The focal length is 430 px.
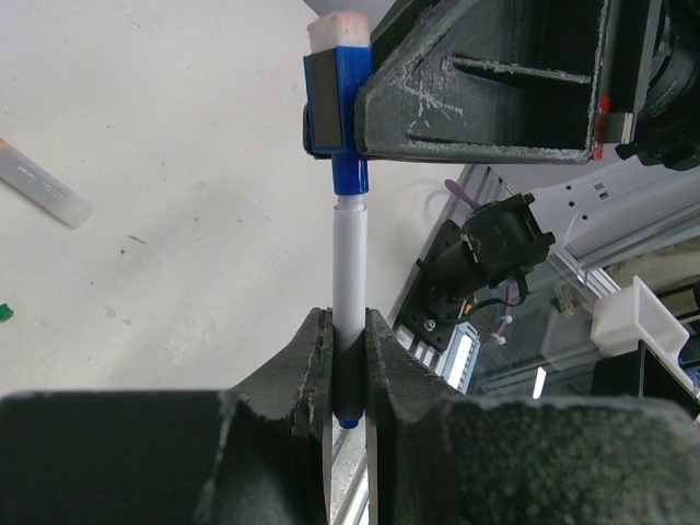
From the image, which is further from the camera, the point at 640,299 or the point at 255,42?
the point at 640,299

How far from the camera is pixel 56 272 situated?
31.6 centimetres

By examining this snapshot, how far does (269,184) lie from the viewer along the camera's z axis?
0.465 meters

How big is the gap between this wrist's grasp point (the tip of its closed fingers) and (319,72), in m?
0.082

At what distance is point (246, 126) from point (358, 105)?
16.71 inches

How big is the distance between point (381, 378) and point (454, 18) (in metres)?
0.087

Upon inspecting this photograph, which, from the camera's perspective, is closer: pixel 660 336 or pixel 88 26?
pixel 88 26

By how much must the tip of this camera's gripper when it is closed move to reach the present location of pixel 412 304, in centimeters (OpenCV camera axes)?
(7.2, 2.6, 34.7)

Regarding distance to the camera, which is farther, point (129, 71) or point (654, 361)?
point (654, 361)

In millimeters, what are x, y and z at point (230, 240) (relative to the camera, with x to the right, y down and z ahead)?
(-114, -25, 408)

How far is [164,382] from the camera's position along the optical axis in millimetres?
324

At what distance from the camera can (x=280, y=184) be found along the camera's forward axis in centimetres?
47.3

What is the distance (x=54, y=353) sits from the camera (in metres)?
0.294

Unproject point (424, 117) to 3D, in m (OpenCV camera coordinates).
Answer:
(0.018, -0.036, 0.103)

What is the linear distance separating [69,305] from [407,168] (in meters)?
0.452

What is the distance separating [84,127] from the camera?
37.7cm

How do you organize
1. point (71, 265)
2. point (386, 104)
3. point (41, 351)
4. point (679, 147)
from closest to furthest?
point (386, 104) < point (679, 147) < point (41, 351) < point (71, 265)

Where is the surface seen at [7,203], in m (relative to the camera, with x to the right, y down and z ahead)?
(-0.257, -0.047, 0.318)

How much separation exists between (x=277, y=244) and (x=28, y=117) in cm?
23.4

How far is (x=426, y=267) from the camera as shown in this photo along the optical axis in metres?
0.531

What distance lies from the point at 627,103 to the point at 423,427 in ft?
0.461

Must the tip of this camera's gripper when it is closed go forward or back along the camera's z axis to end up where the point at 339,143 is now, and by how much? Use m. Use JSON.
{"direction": "back", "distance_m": 0.050}

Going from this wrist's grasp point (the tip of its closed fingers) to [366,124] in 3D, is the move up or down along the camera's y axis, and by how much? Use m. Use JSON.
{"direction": "up", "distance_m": 0.049}

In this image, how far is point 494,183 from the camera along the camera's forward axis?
2.432 ft

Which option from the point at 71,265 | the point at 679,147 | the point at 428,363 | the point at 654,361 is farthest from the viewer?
the point at 654,361

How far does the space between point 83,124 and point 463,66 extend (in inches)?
15.23

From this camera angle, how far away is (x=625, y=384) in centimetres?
57.6
